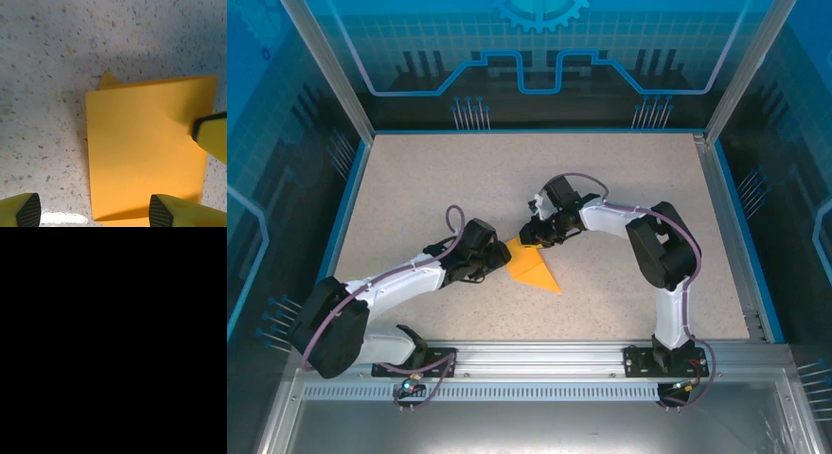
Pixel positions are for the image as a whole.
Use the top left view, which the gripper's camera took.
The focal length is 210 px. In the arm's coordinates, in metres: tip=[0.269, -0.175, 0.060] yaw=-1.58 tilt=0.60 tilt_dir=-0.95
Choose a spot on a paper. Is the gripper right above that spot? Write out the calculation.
Paper: at (145, 150)
Where the gripper would land: (57, 170)
Error right in the picture ≈ 0.054 m
Error up in the picture ≈ 0.012 m
Picture right, in the arm's axes = (cos(yaw), sin(yaw)) = (cos(-1.58), sin(-1.58)) = (-0.009, -1.000)
Picture up, in the arm's axes = (-sin(yaw), cos(yaw)) = (1.000, -0.009)
Move = error right · picture right + error up · picture up = 0.054 · (-0.009, -1.000) + 0.012 · (1.000, -0.009) = (0.012, -0.054) m
Target = tip + move = (0.269, -0.175) + (0.012, -0.054) = (0.281, -0.229) m
Distance to move = √(0.012² + (-0.054)²) = 0.055 m
Lined up (within 0.02 m)? 0.055 ≥ 0.02, so no
